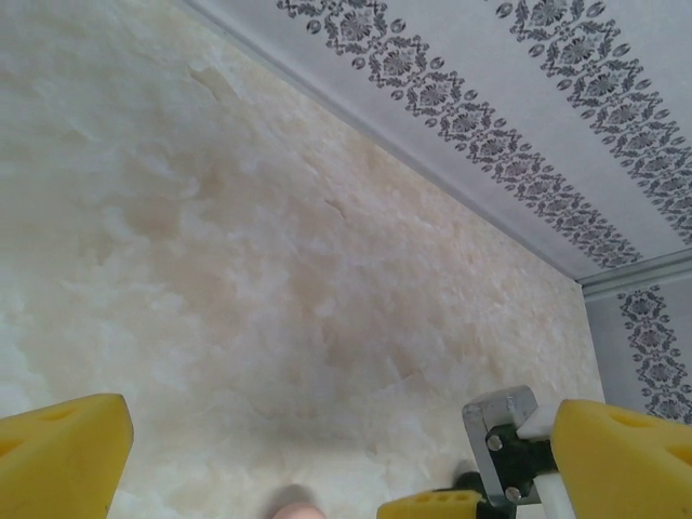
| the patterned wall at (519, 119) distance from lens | 501 mm |
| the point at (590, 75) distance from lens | 443 mm |
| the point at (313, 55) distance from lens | 441 mm |
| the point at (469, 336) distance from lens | 497 mm |
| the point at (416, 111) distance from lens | 500 mm |
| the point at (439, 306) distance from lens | 477 mm |
